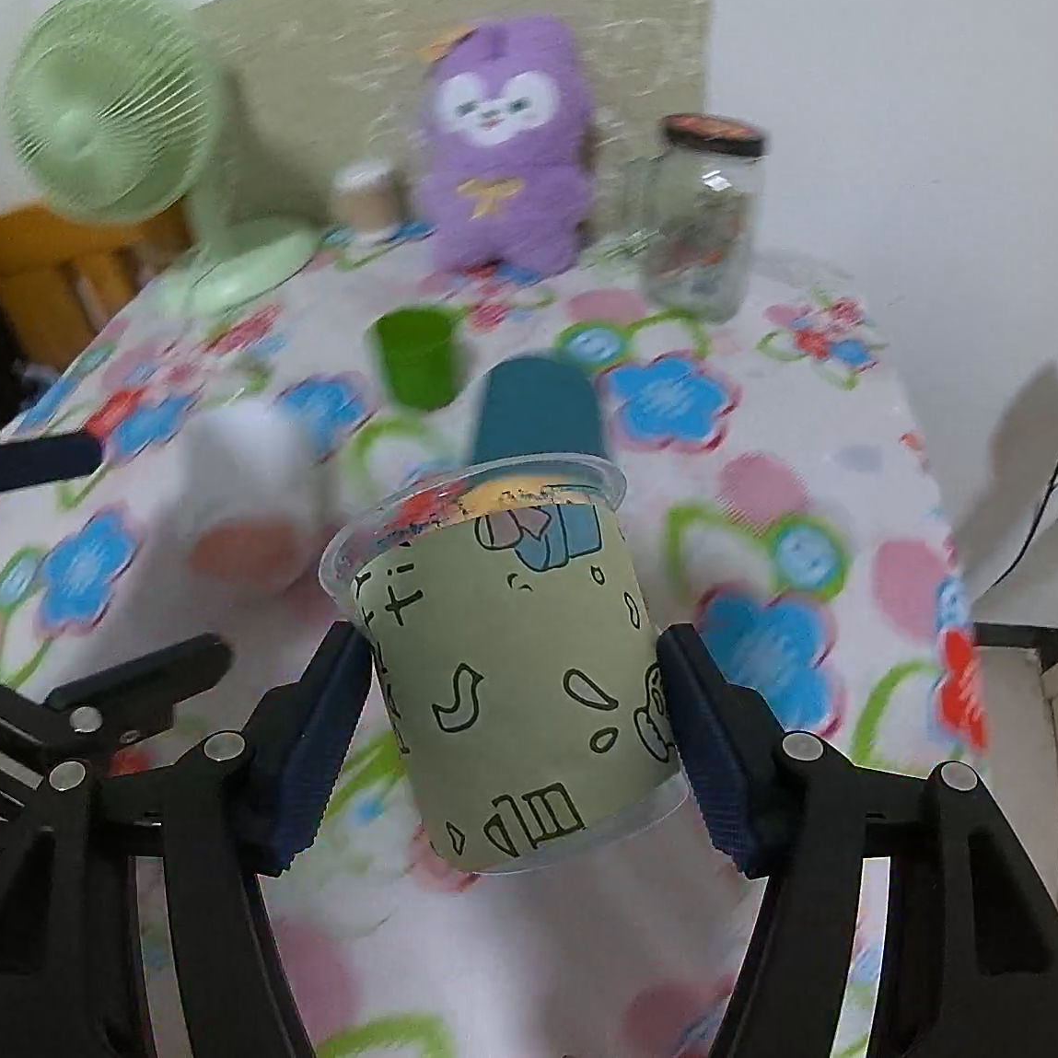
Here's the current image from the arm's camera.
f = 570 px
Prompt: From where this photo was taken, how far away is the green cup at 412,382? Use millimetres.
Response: about 315 mm

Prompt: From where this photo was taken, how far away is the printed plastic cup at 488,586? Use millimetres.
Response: about 97 mm

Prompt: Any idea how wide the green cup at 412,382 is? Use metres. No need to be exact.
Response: about 0.04 m

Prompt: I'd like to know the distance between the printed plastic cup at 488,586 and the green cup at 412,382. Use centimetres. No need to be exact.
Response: about 24 cm

